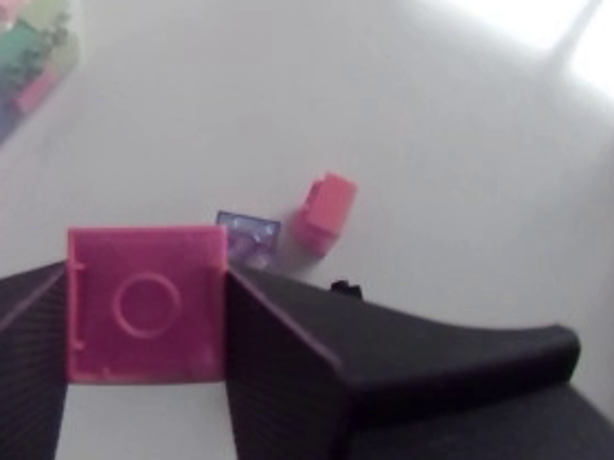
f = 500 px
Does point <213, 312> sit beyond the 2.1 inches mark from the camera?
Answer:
yes
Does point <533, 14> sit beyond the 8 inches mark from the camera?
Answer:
yes
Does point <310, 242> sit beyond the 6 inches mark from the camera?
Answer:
yes
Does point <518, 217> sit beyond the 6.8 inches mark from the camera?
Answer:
yes
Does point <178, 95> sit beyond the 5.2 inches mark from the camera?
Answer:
yes
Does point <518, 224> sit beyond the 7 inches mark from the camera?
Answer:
yes
